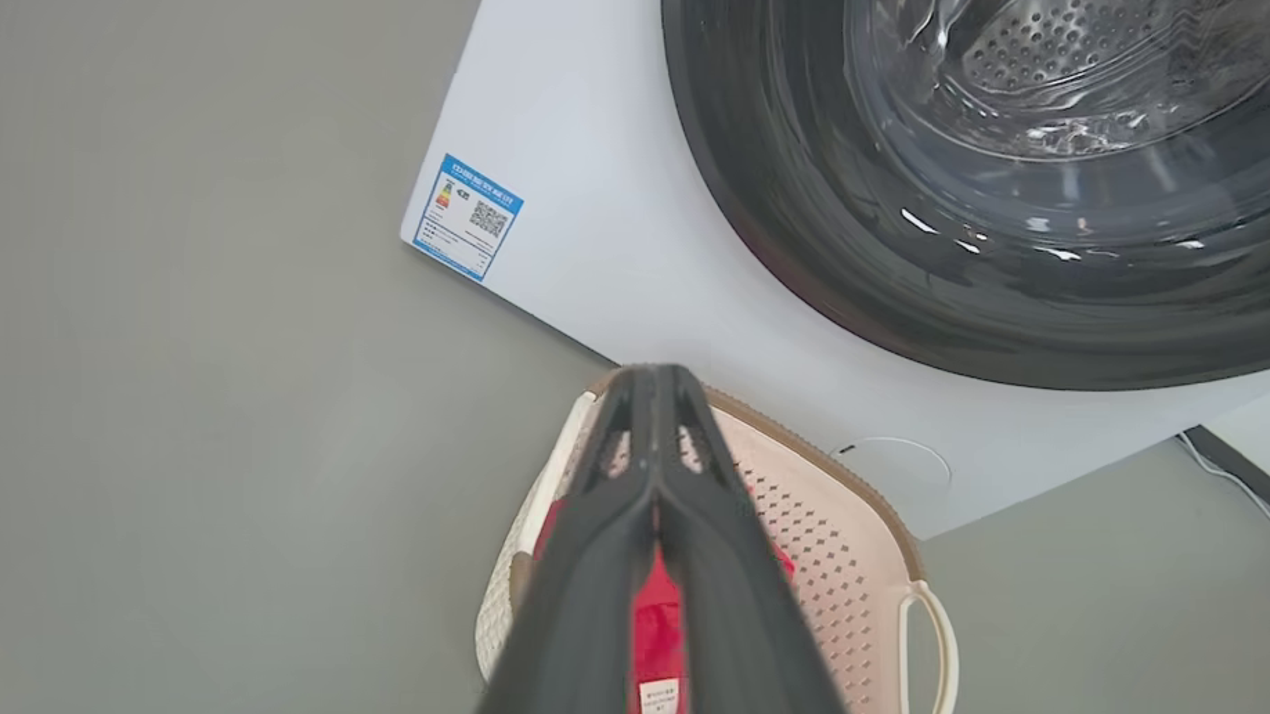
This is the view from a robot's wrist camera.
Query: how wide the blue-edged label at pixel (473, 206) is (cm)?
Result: I'd say 7.7 centimeters.
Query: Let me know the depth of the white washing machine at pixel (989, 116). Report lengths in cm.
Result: Around 45.7 centimeters.
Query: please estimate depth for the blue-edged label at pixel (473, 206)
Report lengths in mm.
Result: That's 618 millimeters.
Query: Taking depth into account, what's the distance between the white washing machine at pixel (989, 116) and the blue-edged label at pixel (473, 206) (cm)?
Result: About 42.5 centimeters apart.
